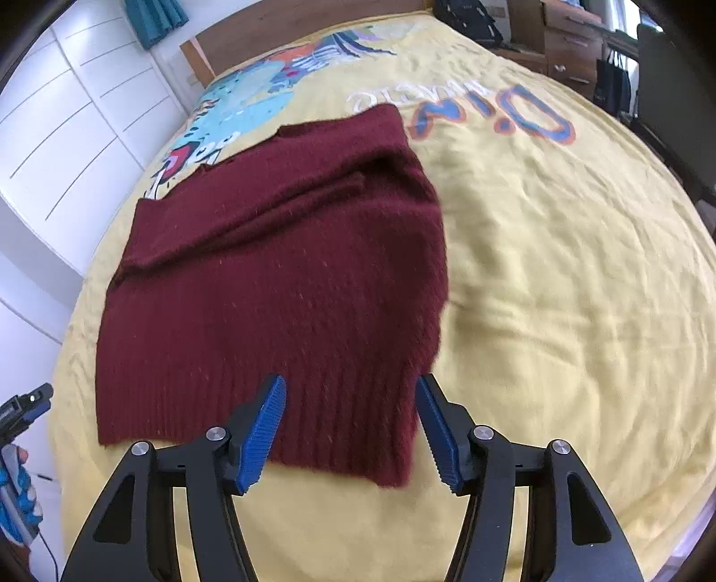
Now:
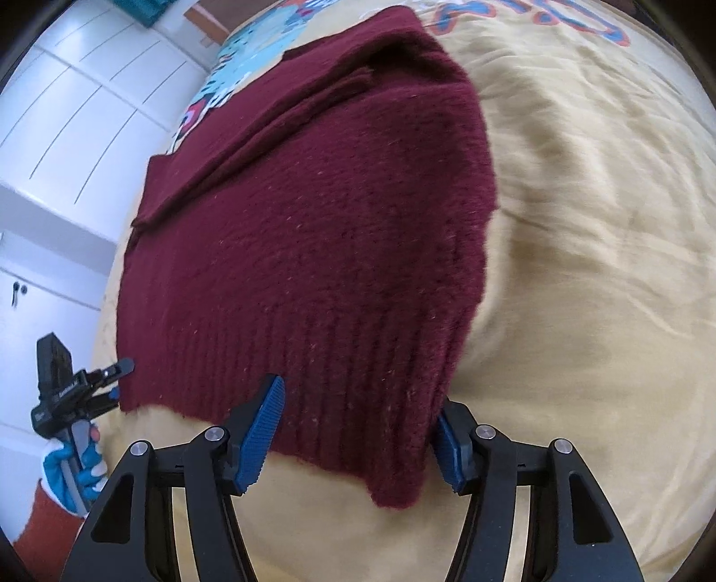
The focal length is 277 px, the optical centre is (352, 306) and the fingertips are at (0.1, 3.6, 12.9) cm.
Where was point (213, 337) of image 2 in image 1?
[229, 383]
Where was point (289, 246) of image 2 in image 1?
[302, 318]
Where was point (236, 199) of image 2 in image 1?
[244, 269]
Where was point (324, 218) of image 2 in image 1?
[331, 300]
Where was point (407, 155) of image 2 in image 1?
[392, 261]
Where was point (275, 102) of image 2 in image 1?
[283, 188]
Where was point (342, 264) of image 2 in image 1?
[346, 335]
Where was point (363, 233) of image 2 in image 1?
[361, 314]
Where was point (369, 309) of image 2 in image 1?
[366, 363]
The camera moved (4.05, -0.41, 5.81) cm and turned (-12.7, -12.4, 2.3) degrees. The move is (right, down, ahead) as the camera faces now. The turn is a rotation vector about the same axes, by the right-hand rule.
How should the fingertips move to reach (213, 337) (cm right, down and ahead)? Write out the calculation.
Match in image 1: (229, 383)
Lens distortion: large, but it mostly cancels out here
Without the rotation = (229, 383) rotated by (12.7, 12.4, -2.3) degrees = (300, 320)
Shift in x = 300 - 213 = 87 px
Pixels from centre = 300 - 352 = -52 px
Depth = (focal length * move right - pixels from centre * move ahead) / shift = (277 * 4.05 - (-52) * 5.81) / 87 = (1121.85 - (-302.12)) / 87 = 1423.97 / 87 = 16.4 cm
Right of the camera ~ -9.1 cm
Down from the camera ~ 2.0 cm
Offset = (right, down, depth) - fingertips = (-9.1, 2.0, 16.4) - (0.1, 3.6, 12.9) = (-9.2, -1.6, 3.5) cm
Between the fingers? no
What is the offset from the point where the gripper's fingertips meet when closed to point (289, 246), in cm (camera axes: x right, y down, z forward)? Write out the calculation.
Match in image 1: (302, 318)
Lens distortion: small
Without the rotation = (302, 318) rotated by (12.7, 12.4, -2.3) degrees = (362, 257)
Shift in x = 362 - 289 = 73 px
Pixels from centre = 362 - 352 = 10 px
Depth = (focal length * move right - pixels from centre * move ahead) / shift = (277 * 4.05 - 10 * 5.81) / 73 = (1121.85 - 58.1) / 73 = 1063.75 / 73 = 14.6 cm
Right of the camera = (x - centre x) * depth / focal length = (289 - 352) * 14.6 / 277 = -3.3 cm
Down from the camera = (y - centre y) * depth / focal length = (246 - 306) * 14.6 / 277 = -3.2 cm
Offset = (right, down, depth) - fingertips = (-3.3, -3.2, 14.6) - (0.1, 3.6, 12.9) = (-3.4, -6.8, 1.7) cm
Between the fingers? no
